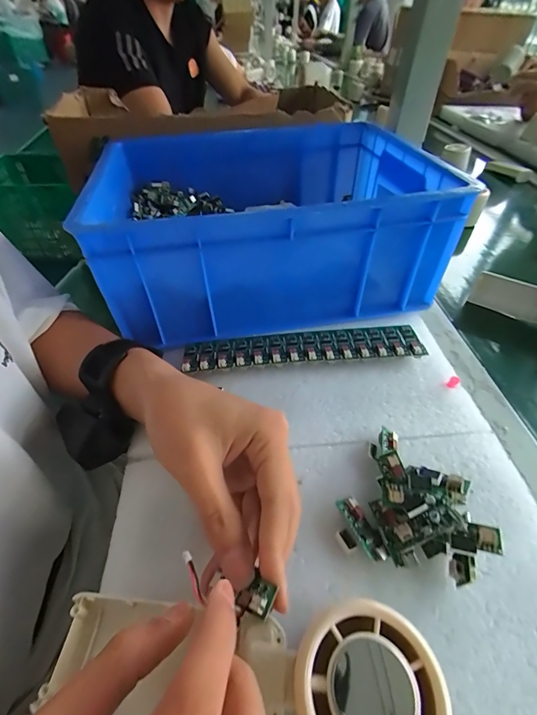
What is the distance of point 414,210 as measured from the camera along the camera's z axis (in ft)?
0.93

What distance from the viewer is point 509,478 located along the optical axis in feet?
0.77

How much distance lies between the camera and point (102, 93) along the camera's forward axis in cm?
58.2

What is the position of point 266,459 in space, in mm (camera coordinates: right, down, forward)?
(-1, 56, 186)

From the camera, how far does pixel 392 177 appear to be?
1.318 ft

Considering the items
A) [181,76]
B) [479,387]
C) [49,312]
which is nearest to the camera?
[49,312]

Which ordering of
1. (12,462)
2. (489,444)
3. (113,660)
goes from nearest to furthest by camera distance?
1. (113,660)
2. (12,462)
3. (489,444)

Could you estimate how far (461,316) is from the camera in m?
0.46

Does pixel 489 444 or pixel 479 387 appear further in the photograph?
pixel 479 387

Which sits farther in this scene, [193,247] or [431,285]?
[431,285]

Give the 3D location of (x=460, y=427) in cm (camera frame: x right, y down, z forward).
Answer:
(14.8, 5.4, 26.2)

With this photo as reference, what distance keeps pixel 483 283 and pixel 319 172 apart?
0.854 feet

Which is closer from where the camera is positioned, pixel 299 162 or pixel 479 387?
pixel 479 387

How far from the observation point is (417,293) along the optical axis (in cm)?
36.0

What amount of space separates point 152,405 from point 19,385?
10.7 centimetres

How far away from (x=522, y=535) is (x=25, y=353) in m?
0.37

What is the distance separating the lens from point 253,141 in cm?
44.9

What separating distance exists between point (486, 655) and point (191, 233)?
1.027ft

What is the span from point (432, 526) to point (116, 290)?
0.28 metres

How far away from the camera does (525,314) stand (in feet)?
1.34

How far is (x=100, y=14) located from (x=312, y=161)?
738 mm

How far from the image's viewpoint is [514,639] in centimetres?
17.6

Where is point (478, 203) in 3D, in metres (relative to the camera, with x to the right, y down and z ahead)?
(0.342, -0.250, 0.553)
